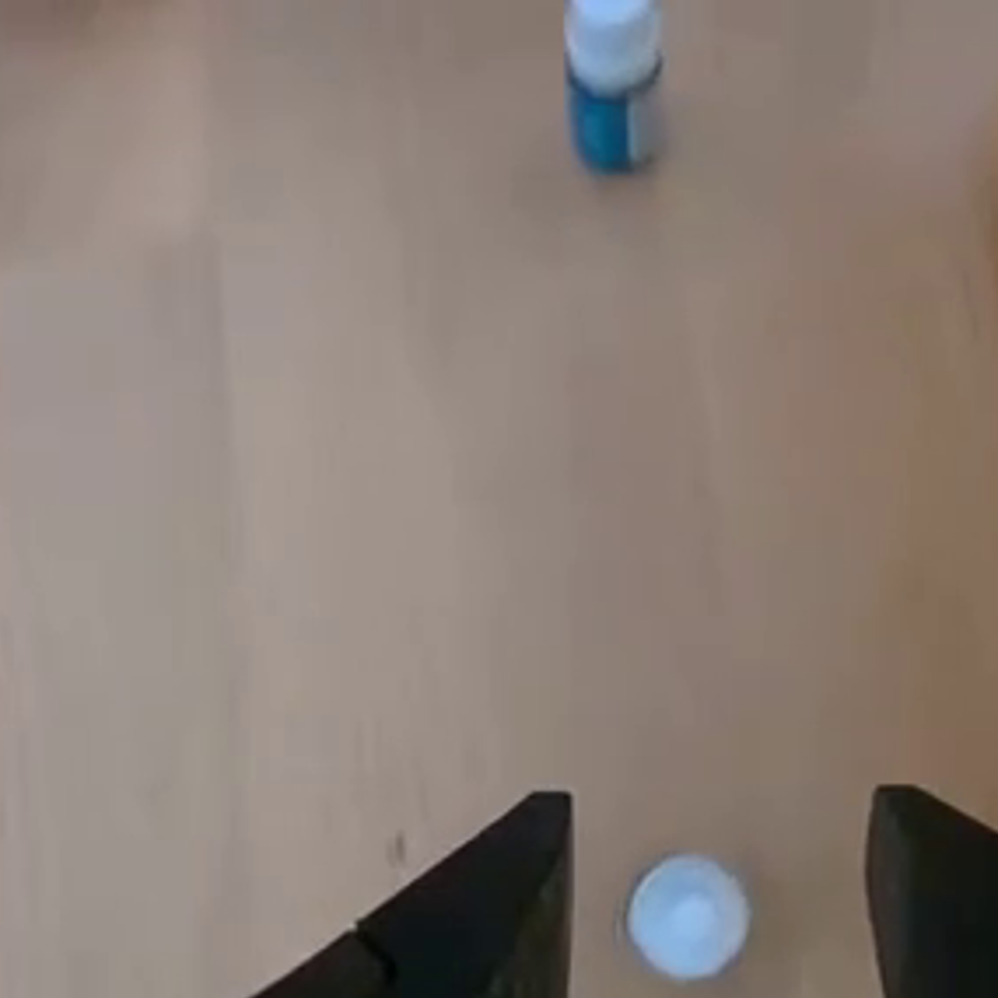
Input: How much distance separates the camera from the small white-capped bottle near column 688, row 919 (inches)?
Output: 6.4 in.
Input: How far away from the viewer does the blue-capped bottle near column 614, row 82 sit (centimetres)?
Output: 21.4 cm.
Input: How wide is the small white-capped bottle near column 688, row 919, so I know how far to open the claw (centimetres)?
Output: 1.8 cm.
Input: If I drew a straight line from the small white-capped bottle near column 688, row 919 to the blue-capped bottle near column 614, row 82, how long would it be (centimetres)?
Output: 15.5 cm.
